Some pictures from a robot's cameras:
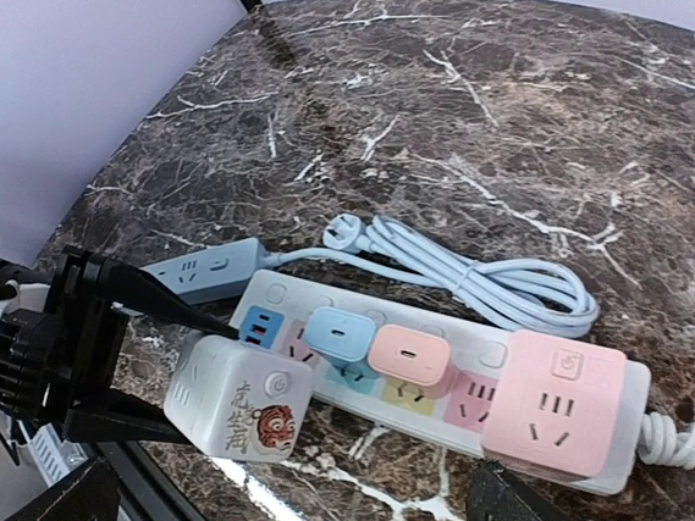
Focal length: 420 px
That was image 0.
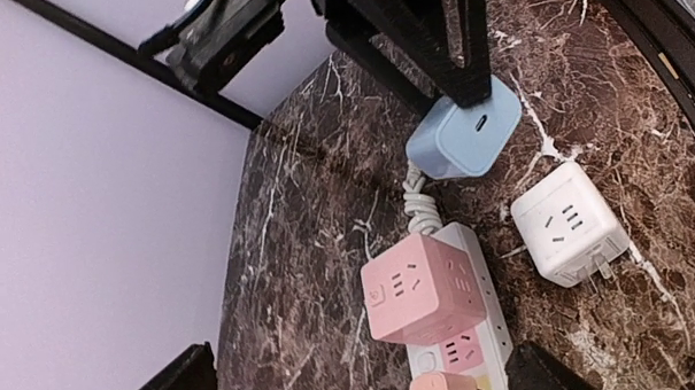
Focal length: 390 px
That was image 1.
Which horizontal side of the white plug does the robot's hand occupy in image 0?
right
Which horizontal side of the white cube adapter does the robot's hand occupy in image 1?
left
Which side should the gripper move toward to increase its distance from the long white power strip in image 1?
left
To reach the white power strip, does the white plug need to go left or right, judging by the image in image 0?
right
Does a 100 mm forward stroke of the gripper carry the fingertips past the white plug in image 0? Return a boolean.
True
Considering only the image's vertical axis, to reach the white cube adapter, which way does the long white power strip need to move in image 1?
up
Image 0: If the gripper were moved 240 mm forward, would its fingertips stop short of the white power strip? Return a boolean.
False
